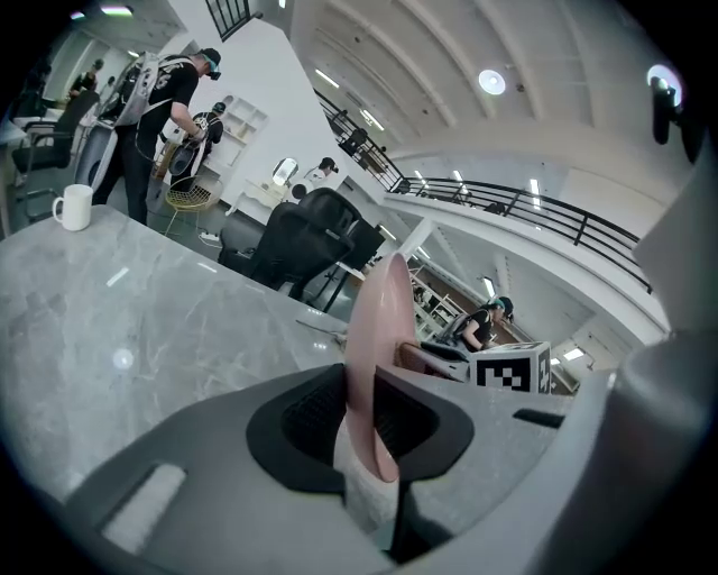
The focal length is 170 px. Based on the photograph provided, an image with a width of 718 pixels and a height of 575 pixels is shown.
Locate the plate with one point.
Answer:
(376, 327)

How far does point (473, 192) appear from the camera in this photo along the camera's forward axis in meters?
3.211

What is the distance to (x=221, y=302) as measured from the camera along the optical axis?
36.9cm

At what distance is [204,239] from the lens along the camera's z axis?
1.617m

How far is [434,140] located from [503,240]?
15.270 feet

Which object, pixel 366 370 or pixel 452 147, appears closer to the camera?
pixel 366 370

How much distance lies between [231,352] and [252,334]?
80 mm

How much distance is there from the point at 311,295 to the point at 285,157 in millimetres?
2652

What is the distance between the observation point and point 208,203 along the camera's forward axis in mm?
2139

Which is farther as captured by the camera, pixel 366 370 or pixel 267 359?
pixel 267 359

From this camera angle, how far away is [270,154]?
96.70 inches

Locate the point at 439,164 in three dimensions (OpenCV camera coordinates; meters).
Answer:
(2.659, -3.881, 4.545)

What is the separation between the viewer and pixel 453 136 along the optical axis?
12.551ft

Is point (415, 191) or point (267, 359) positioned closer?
point (267, 359)

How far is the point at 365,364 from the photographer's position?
9.4 centimetres

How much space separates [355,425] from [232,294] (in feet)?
1.607

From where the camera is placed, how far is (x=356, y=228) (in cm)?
159.5

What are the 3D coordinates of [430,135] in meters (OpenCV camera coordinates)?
(2.570, -5.253, 4.584)
